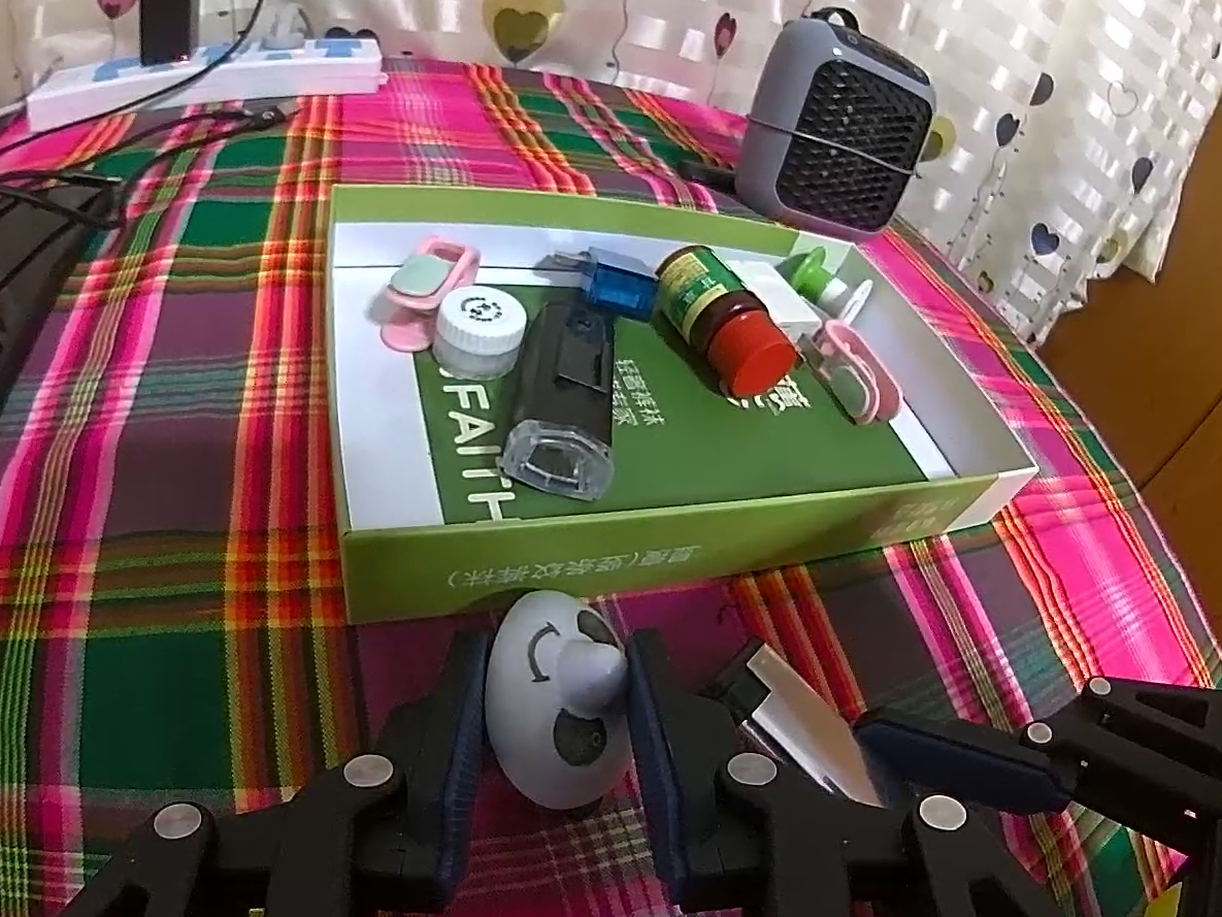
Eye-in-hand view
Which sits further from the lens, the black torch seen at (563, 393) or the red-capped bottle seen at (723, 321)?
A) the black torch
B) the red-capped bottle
B) the red-capped bottle

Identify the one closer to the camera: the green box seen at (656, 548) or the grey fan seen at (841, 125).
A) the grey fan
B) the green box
B) the green box

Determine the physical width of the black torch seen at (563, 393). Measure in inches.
1.0 in.

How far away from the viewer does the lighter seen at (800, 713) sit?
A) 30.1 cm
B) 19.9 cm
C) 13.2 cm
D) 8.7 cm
C) 13.2 cm

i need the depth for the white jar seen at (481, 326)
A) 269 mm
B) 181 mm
B) 181 mm

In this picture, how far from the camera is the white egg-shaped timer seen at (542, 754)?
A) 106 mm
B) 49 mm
A) 106 mm

